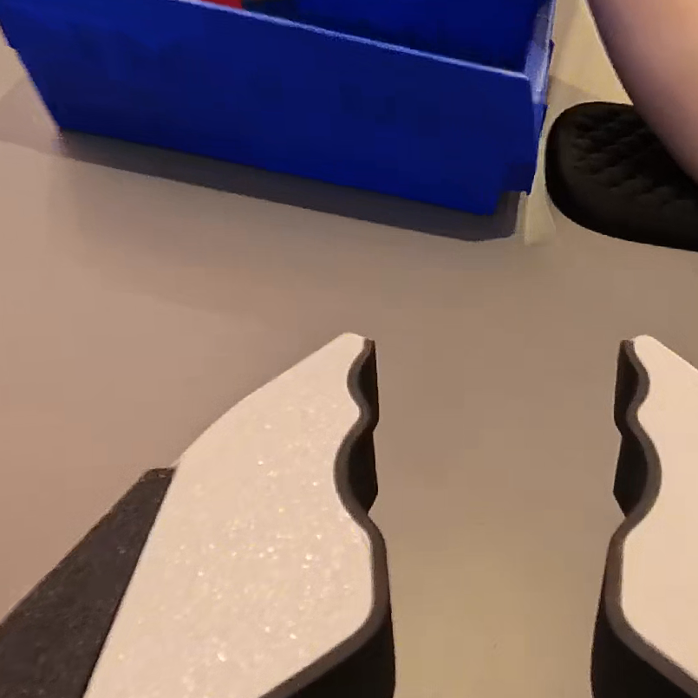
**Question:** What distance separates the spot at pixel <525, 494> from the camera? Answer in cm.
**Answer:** 31.3cm

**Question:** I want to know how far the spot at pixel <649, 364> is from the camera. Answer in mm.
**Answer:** 108mm

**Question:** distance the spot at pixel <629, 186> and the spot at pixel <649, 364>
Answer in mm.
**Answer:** 354mm

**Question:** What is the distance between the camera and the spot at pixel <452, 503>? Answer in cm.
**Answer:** 31.2cm

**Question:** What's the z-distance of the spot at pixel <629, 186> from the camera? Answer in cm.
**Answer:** 41.9cm

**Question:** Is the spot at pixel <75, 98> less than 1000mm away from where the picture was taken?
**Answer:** yes

